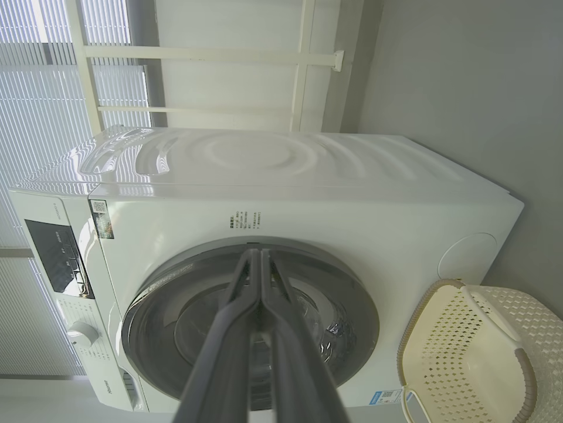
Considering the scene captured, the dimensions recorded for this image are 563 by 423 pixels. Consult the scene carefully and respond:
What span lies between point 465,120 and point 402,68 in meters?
0.364

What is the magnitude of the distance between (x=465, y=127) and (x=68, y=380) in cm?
278.3

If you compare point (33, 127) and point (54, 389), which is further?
point (54, 389)

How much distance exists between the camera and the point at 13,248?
4.918ft

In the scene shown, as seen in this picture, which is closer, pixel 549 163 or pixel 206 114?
pixel 549 163

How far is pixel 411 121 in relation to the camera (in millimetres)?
883

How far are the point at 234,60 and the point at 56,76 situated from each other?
31.82 inches

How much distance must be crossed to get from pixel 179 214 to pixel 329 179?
0.275 meters

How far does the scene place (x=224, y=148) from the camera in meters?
0.651

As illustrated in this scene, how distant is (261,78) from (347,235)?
39.99 inches

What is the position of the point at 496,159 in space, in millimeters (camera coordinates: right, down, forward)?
(412, -99, 595)

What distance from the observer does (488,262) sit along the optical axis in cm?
54.6

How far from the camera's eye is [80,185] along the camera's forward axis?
0.419 meters

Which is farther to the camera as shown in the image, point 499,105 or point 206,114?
point 206,114

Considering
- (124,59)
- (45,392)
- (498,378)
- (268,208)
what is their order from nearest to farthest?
(268,208) → (498,378) → (124,59) → (45,392)

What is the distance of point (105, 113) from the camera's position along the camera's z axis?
1.243m

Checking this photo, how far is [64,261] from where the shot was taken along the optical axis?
440 mm

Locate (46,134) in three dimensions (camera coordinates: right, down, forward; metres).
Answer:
(-1.152, -0.380, 1.307)

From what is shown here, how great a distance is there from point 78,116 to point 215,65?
0.705 m

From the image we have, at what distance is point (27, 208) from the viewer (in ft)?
1.309

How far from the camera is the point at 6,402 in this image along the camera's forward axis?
5.558ft

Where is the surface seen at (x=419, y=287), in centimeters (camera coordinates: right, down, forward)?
(25.6, 14.3, 55.2)

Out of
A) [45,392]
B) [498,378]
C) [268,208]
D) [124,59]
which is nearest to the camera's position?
[268,208]
